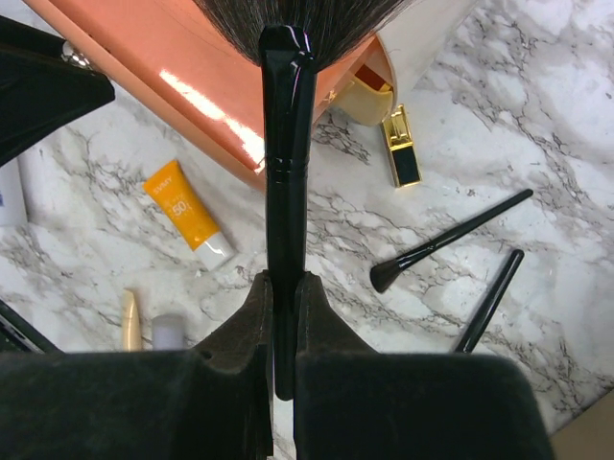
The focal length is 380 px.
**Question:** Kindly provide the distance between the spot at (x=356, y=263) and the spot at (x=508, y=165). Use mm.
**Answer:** 176 millimetres

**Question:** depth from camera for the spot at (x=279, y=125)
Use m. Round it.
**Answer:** 0.11 metres

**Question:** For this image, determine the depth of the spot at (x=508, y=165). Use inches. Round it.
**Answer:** 14 inches

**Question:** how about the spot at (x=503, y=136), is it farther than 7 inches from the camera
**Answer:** yes

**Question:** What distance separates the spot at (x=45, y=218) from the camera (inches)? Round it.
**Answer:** 16 inches

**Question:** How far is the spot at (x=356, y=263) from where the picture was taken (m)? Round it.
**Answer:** 0.38 metres

